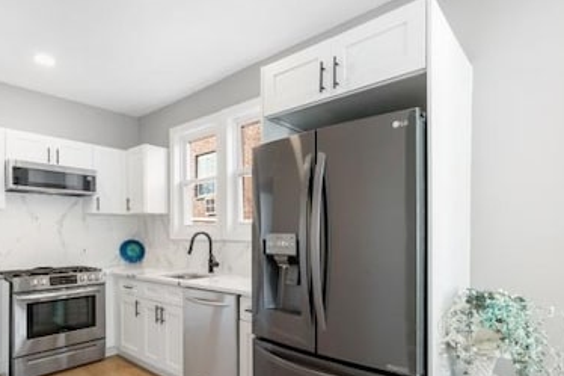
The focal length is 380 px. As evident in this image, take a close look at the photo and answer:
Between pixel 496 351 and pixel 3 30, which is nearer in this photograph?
pixel 496 351

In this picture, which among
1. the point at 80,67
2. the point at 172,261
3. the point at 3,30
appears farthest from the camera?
the point at 172,261

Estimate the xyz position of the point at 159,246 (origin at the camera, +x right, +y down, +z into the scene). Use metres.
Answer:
(-1.48, 0.73, 4.49)

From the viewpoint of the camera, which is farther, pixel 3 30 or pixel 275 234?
pixel 3 30

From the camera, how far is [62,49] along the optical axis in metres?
3.25

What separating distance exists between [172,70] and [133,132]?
65.7 inches

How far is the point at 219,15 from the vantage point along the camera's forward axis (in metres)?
2.83

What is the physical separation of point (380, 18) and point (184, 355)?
2664mm

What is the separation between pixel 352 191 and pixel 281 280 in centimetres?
66

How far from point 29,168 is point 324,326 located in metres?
3.24

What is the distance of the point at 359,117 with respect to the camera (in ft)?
7.70

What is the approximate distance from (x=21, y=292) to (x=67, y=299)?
0.40 metres

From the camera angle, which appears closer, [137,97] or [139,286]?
[139,286]

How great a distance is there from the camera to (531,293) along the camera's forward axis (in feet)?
6.32

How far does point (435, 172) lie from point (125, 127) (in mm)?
4324

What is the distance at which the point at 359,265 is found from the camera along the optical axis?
5.46 ft

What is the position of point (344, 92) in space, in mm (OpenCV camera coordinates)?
(308, -452, 1930)

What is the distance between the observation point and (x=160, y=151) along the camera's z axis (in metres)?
4.41

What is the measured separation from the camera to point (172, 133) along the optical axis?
4359 millimetres

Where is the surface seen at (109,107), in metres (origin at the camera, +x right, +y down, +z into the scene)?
(-2.11, -0.94, 4.75)

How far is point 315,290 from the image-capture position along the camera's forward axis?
5.82 feet

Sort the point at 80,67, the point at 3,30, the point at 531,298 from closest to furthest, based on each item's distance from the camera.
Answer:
the point at 531,298 → the point at 3,30 → the point at 80,67

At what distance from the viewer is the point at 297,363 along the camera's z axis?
1.84 meters
